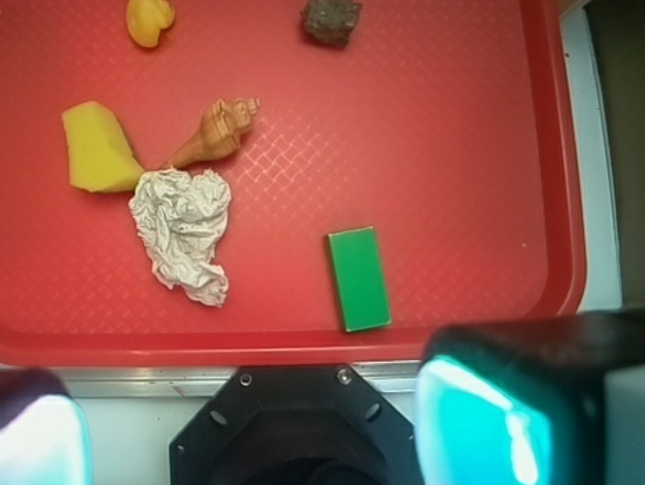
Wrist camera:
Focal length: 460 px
Please tell me the depth of pixel column 377, row 184 as seen from the camera. I need it in cm. Tell me briefly.
Close to 29.9 centimetres.

Where along the depth axis is pixel column 327, row 316, counting from the camera? I need it in cm. Tell me briefly.
Close to 28.8 centimetres.

I want to know how far pixel column 611, row 164 is from the camera. I need it in cm. Answer in a sentence.
Its depth is about 33.9 centimetres.

Could you check if pixel column 345, row 302 is closer to the camera than 10 centimetres? Reply YES or NO.
NO

